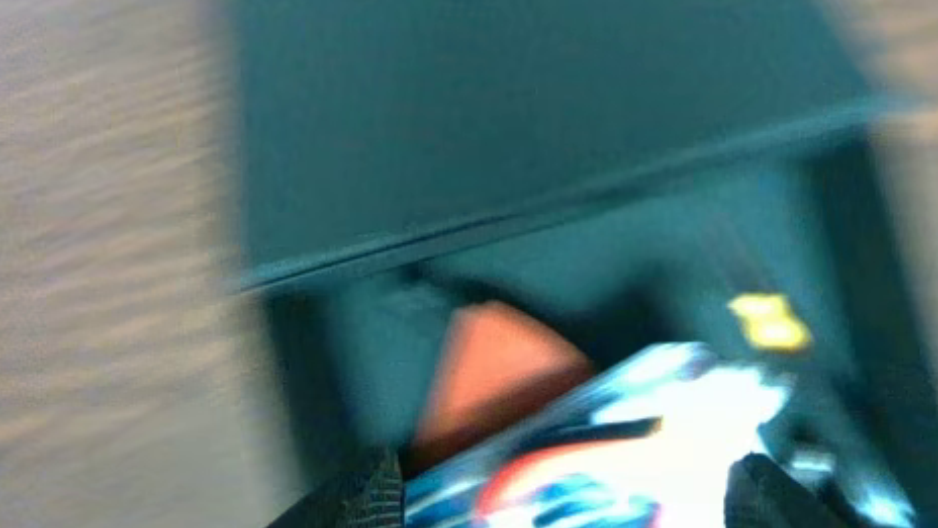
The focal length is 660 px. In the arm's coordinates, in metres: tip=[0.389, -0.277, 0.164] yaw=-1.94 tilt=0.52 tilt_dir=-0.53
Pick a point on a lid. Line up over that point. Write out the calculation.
Lid: pixel (526, 47)
Spot straight below the gripper: (529, 368)
Offset right in the picture ≈ -0.004 m
Offset up in the picture ≈ 0.105 m
Picture right, in the arm's axes = (cos(yaw), sin(yaw)) = (cos(-1.94), sin(-1.94)) = (-0.361, -0.933)
Picture up, in the arm's axes = (-sin(yaw), cos(yaw)) = (0.933, -0.361)
Move = offset right × picture right + offset up × picture up = -0.004 × (-0.361, -0.933) + 0.105 × (0.933, -0.361) = (0.099, -0.034) m
Target = tip + move = (0.389, -0.277) + (0.099, -0.034) = (0.488, -0.311) m
Distance to move = √(0.099² + (-0.034)²) = 0.105 m
Lined up before moving (within 0.02 m)? 0.105 ≥ 0.02, so no
